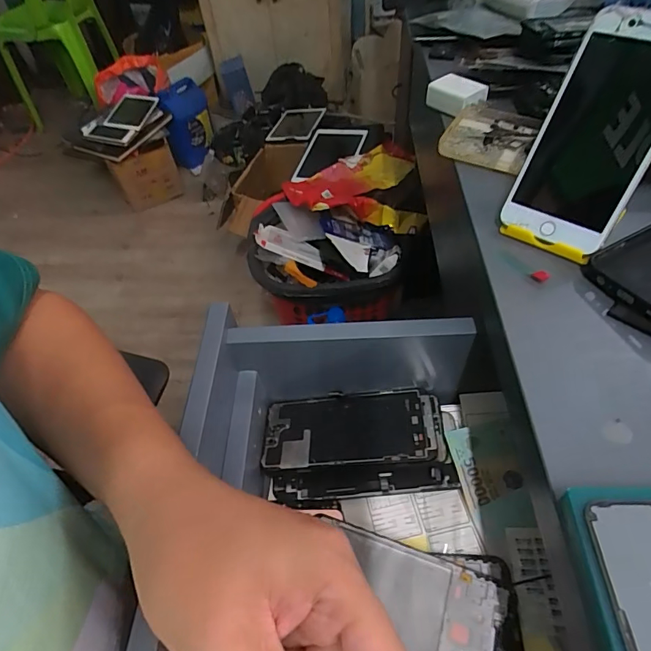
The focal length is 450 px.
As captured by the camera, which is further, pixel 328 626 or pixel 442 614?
pixel 442 614

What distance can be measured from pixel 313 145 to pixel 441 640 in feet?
4.298

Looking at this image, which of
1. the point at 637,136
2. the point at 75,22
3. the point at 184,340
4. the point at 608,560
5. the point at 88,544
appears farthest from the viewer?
the point at 75,22

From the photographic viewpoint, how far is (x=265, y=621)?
0.572ft

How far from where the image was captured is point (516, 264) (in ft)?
1.124

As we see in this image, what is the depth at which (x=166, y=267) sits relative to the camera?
1.512 meters

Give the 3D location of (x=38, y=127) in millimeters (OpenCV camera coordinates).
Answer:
(-1369, -943, 2161)

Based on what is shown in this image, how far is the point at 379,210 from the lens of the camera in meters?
0.905

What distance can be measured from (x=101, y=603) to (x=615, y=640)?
0.250 meters

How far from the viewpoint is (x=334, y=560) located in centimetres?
18.3

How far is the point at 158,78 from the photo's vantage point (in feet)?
6.001

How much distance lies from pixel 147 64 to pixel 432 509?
6.699ft

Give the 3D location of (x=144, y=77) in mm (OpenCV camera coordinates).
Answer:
(-741, -1013, 1851)

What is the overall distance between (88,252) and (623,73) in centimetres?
158.8

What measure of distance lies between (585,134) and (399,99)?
926 mm

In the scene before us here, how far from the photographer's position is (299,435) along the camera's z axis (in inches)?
16.58

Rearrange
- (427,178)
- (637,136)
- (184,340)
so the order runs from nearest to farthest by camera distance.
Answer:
(637,136), (427,178), (184,340)

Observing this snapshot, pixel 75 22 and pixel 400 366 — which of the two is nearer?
pixel 400 366

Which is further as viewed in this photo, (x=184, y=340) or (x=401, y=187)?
(x=184, y=340)

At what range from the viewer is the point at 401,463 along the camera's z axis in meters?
0.383

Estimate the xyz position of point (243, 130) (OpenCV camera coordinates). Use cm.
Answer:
(-30.0, -71.7, 166.3)

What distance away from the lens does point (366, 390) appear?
1.427ft

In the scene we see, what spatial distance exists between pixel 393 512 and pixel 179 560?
0.790 feet
